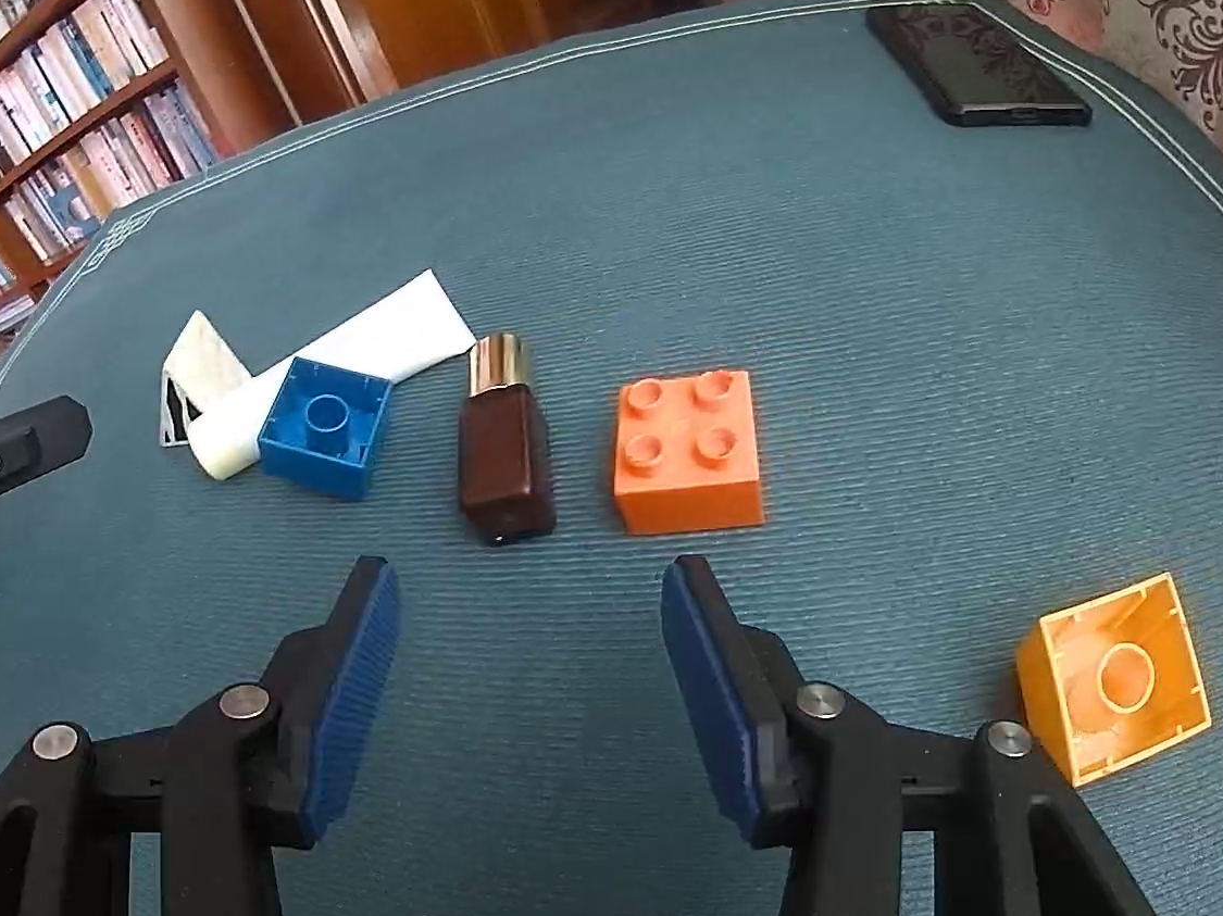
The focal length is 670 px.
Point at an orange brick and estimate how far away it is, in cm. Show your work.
Location: (684, 449)
Endpoints: (677, 377), (691, 531)
Span in the image = sqrt((691 - 677)**2 + (531 - 377)**2) = 155 px
Physical span ~ 3.6 cm
Depth = focal length * physical span / span in the image = 670 * 3.6 / 155 = 15.6 cm
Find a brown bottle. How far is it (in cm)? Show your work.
Location: (504, 443)
Endpoints: (457, 443), (546, 433)
Span in the image = sqrt((546 - 457)**2 + (443 - 433)**2) = 90 px
Physical span ~ 2.2 cm
Depth = focal length * physical span / span in the image = 670 * 2.2 / 90 = 16.4 cm
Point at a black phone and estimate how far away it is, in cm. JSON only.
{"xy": [977, 68], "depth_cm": 23.6}
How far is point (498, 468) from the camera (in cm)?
15.8
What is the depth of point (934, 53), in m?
0.26
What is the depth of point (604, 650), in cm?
13.7
